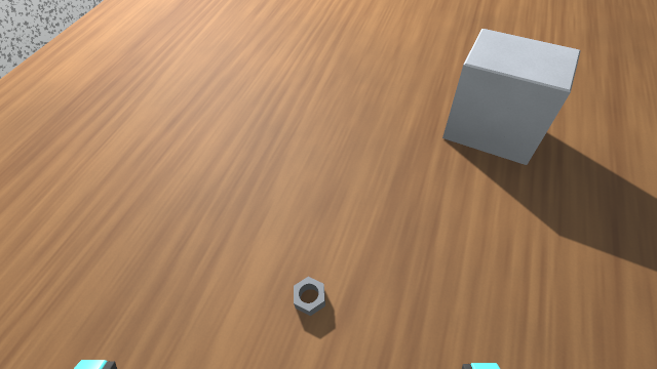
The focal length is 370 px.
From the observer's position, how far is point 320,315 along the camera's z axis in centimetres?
15.7

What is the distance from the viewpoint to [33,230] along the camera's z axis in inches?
7.46

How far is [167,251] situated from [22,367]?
0.069 metres

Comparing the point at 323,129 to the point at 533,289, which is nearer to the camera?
the point at 533,289

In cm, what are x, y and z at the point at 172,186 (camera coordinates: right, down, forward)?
(-8.4, 0.1, 20.1)

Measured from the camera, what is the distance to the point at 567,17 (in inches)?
10.75

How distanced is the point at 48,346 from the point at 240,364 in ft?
0.269

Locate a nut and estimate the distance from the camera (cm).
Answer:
[307, 286], 16.1 cm

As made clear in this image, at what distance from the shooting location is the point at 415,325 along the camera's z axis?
0.501 ft

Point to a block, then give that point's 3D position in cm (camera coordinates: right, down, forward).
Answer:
[509,94], at (8.3, -4.1, 17.1)

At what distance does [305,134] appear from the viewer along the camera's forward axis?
21.8cm

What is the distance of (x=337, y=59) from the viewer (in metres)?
0.258

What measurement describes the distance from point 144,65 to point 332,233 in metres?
0.192

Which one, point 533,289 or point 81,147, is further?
point 81,147

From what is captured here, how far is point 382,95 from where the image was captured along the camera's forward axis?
0.769 ft

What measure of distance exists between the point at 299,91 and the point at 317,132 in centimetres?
3.9

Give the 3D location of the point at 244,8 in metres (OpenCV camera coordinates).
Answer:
(-0.068, -0.143, 0.304)

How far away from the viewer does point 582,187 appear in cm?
18.7

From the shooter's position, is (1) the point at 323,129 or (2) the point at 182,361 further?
(1) the point at 323,129
